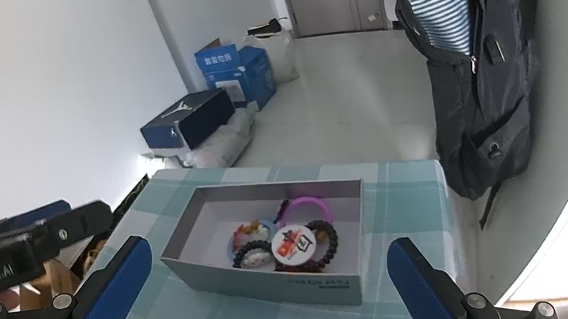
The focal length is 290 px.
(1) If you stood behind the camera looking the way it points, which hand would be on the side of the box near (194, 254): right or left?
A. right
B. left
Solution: B. left
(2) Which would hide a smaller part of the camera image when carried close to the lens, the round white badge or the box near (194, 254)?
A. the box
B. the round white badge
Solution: B. the round white badge
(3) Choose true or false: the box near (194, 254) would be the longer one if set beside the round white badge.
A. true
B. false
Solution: A. true
